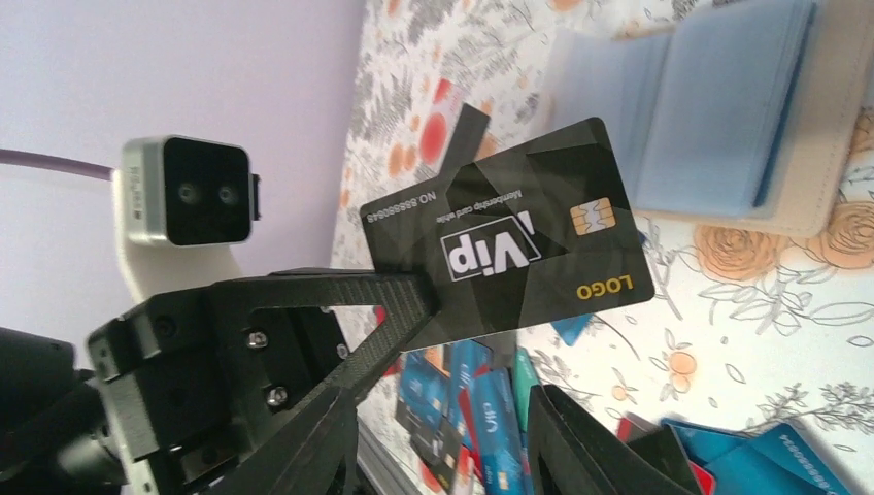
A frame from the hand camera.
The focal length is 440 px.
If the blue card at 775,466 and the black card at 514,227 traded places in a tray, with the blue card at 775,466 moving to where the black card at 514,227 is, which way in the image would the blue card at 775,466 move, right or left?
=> left
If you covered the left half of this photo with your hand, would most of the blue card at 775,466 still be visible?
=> yes
